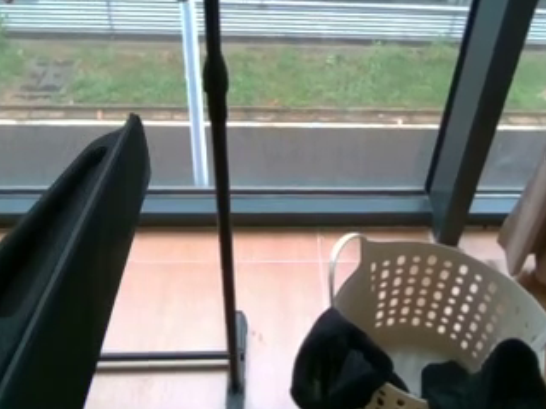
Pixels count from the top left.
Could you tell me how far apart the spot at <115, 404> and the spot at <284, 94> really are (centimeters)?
82.1
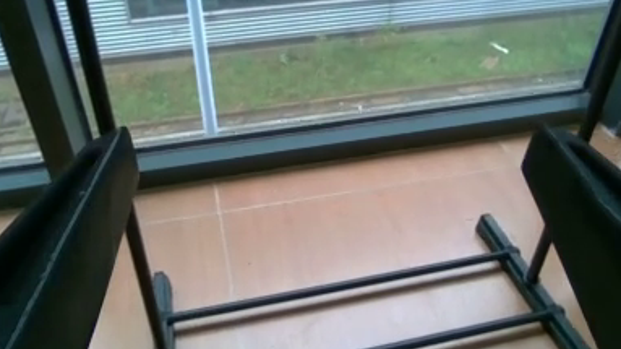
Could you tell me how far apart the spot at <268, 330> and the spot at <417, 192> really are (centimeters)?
52.1
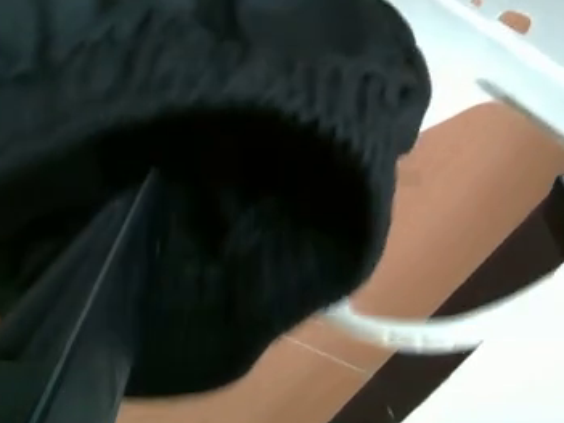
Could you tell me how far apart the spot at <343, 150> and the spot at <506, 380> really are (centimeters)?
63.2
